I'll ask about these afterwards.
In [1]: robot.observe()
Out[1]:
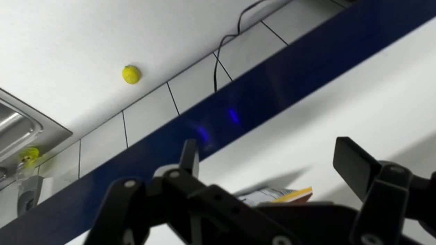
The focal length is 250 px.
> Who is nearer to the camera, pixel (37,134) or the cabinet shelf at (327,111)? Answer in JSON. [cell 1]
{"value": "cabinet shelf at (327,111)"}
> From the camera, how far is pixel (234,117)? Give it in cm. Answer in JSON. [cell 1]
{"value_cm": 25.3}
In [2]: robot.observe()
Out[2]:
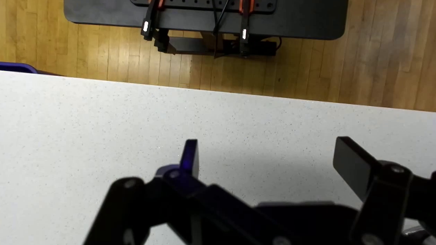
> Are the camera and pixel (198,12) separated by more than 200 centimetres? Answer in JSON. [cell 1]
{"value": false}
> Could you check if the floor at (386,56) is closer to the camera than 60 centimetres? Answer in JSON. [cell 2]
{"value": false}
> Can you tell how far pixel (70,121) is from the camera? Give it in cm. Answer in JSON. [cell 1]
{"value_cm": 91.4}
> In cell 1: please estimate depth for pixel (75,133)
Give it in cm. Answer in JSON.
{"value_cm": 95.7}
